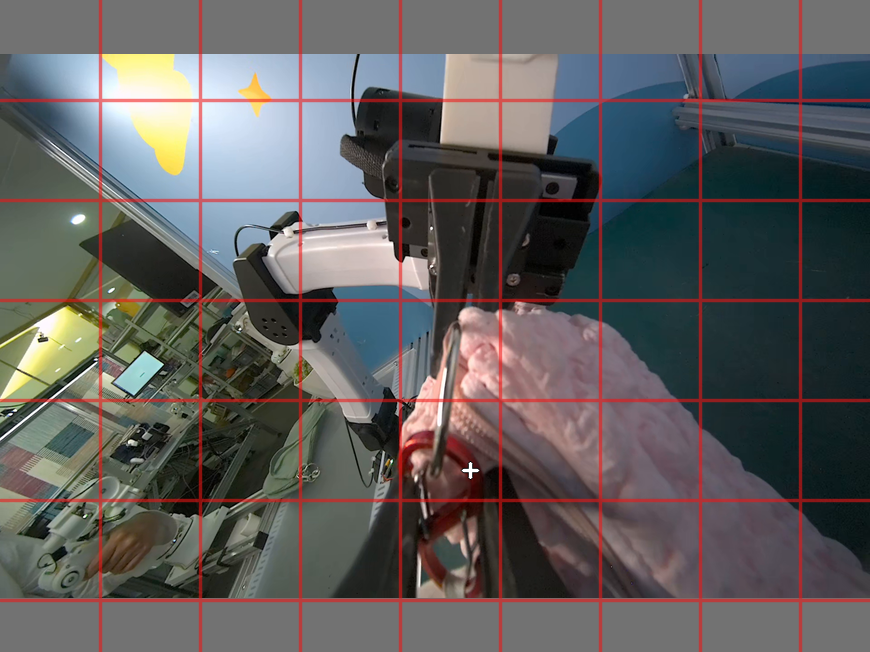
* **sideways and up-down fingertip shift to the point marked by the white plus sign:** 1 centimeter to the right and 2 centimeters up
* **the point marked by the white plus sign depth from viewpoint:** 8 centimeters
